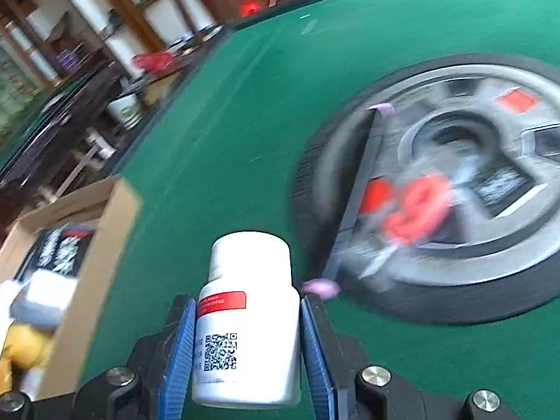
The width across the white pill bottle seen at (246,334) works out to 1.2 in.
